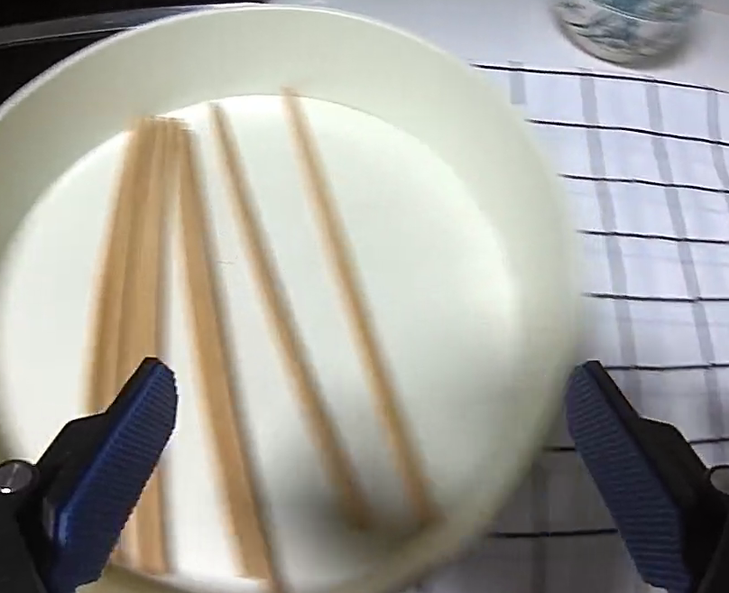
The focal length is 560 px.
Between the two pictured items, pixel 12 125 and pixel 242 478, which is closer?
pixel 242 478

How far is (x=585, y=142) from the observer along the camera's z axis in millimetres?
308

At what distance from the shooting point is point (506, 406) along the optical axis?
0.218 metres

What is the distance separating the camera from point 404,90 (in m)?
0.266

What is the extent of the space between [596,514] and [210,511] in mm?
160

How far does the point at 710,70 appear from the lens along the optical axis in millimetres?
352

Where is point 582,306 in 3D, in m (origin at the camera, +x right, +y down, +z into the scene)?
(0.072, 0.005, 0.173)

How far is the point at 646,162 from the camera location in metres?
0.302

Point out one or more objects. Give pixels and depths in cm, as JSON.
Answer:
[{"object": "large cream plate", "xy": [464, 171], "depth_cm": 26.5}]

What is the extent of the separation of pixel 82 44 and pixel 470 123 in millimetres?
345

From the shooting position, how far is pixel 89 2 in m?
0.377

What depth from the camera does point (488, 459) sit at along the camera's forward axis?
207mm

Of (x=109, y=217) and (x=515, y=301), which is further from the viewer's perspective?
(x=109, y=217)

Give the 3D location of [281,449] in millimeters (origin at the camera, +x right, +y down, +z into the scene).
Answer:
(-32, 61, 210)

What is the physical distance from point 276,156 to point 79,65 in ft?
0.397

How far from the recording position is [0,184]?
24.2 cm

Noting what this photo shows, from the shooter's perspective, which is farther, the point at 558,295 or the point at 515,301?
the point at 515,301

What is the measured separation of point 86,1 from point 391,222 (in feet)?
1.133
